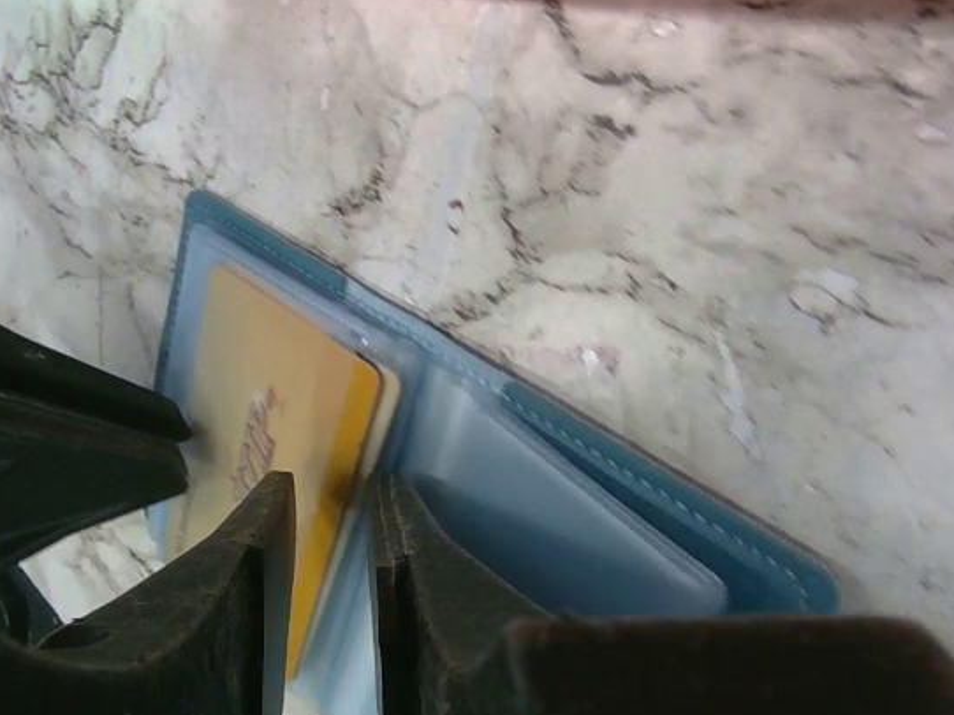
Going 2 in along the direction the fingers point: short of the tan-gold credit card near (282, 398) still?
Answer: No
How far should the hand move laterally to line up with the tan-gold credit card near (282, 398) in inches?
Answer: 0.5 in left
